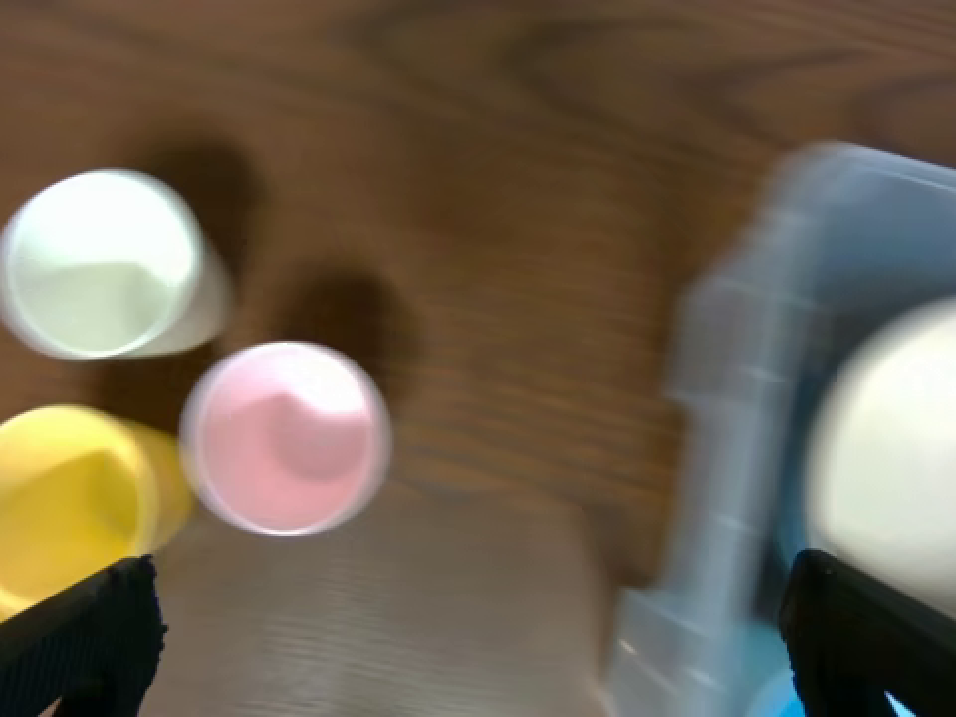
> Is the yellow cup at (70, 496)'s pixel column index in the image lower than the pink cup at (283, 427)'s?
yes
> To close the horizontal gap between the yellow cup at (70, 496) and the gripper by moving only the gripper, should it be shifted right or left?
left
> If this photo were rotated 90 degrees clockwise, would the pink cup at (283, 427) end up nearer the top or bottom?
top
